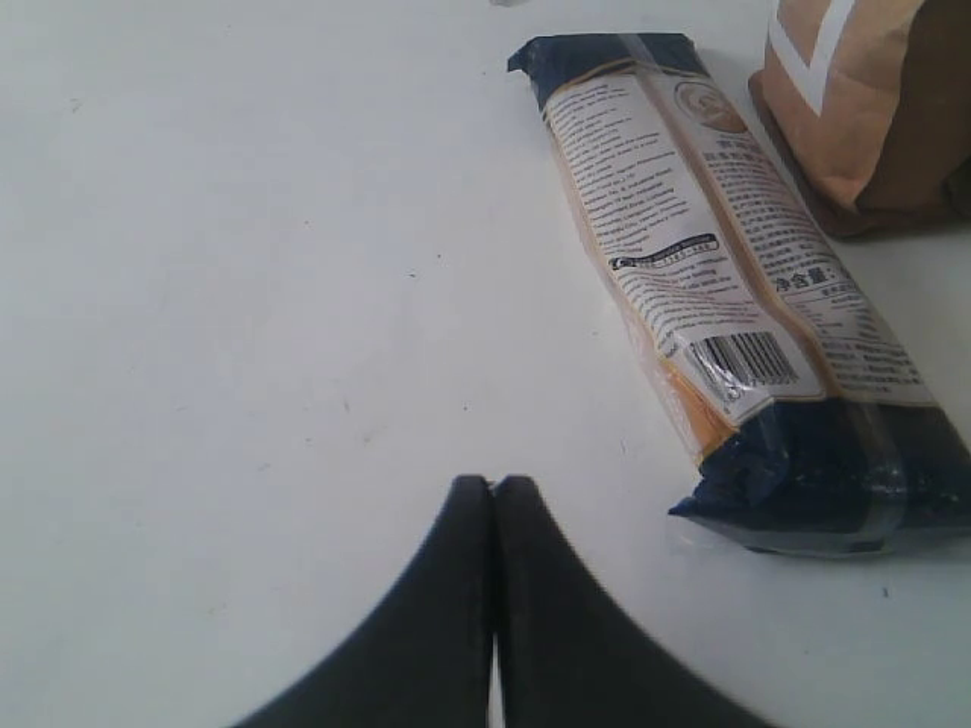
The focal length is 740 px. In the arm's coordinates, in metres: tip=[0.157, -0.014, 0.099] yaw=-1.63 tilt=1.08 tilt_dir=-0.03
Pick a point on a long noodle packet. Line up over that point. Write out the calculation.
Long noodle packet: at (713, 287)
Spot straight below the gripper: below the image
Gap right in the image ≈ 0.073 m
Gap up in the image ≈ 0.125 m
Image right, in the arm's axes = (cos(yaw), sin(yaw)) = (cos(-1.63), sin(-1.63)) = (-0.059, -0.998)
Image up, in the arm's axes = (-sin(yaw), cos(yaw)) = (0.998, -0.059)
Move = gap right × image right + gap up × image up = 0.073 × (-0.059, -0.998) + 0.125 × (0.998, -0.059) = (0.120, -0.080) m
Target = tip + move = (0.157, -0.014) + (0.120, -0.080) = (0.277, -0.094) m
Length of the move = √(0.120² + (-0.080)²) = 0.144 m
Lined up to begin with (within 0.02 m)? 0.144 ≥ 0.02, so no
